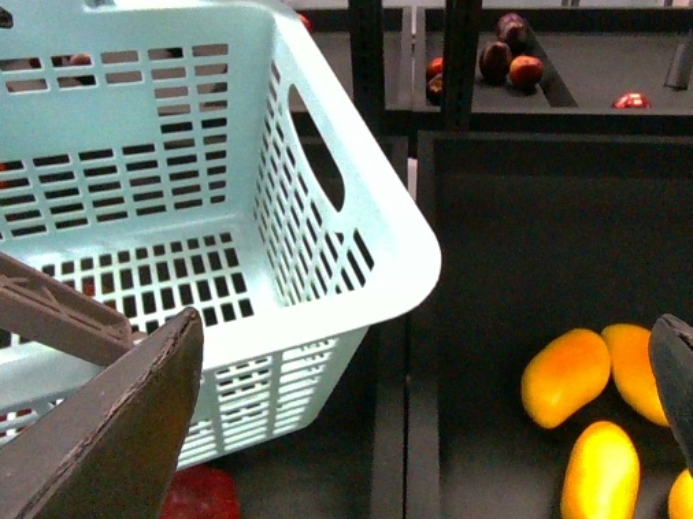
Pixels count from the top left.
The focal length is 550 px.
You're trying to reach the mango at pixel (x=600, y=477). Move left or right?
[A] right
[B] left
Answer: A
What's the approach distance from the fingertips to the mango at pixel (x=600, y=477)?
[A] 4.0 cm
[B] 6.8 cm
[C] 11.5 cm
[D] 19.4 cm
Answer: D
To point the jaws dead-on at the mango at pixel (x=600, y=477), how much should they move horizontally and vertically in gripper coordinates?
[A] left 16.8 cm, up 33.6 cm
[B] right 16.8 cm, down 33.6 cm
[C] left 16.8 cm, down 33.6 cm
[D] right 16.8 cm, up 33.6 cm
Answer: B
